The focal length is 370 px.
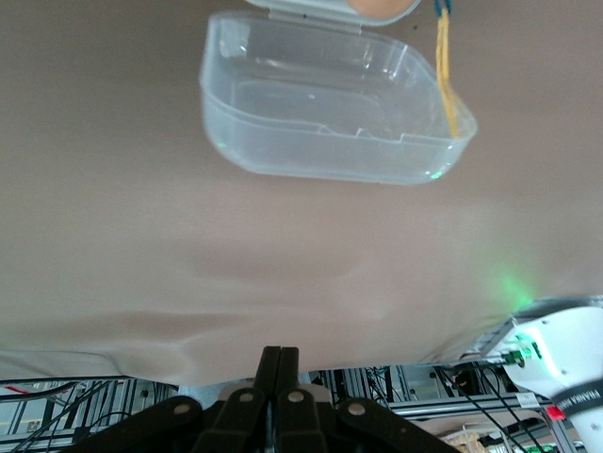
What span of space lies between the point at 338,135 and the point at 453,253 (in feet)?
1.14

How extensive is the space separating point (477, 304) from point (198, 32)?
0.54 meters

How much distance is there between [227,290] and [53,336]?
0.833 ft

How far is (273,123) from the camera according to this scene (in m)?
0.14

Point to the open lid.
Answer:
[325,8]

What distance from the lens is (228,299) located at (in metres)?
0.46

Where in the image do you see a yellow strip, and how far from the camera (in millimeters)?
(445,80), 170 millimeters

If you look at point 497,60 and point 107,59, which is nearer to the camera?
point 107,59

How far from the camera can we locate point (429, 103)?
0.714 feet

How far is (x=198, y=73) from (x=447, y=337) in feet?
2.06

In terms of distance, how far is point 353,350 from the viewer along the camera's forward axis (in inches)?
26.27

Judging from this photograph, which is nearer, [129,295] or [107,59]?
[107,59]

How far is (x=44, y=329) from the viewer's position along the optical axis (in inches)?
18.37

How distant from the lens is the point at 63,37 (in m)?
0.21

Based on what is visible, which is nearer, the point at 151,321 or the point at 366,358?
the point at 151,321

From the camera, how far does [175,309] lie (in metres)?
0.47

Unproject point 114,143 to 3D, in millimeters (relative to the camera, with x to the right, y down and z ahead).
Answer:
(-139, -64, 266)

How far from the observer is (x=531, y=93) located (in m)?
0.28

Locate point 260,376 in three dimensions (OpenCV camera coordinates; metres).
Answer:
(-0.016, 0.053, 0.134)
